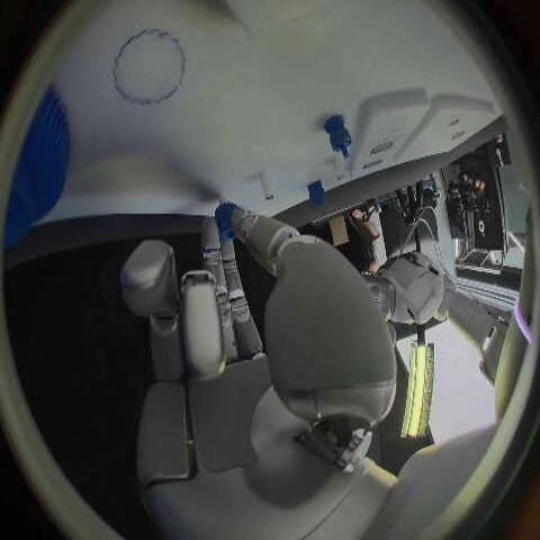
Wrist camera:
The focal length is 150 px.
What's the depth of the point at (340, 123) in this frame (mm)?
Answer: I'd say 72 millimeters.
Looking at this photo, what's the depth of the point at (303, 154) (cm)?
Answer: About 11.2 centimeters from the camera.
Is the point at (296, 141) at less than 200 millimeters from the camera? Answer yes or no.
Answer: yes
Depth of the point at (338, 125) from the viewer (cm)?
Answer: Maybe 7.3 centimeters.
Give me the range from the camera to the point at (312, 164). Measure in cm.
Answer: Depth: 13.3 centimeters.
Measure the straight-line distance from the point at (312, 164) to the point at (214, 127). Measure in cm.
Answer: I get 10.4 centimeters.
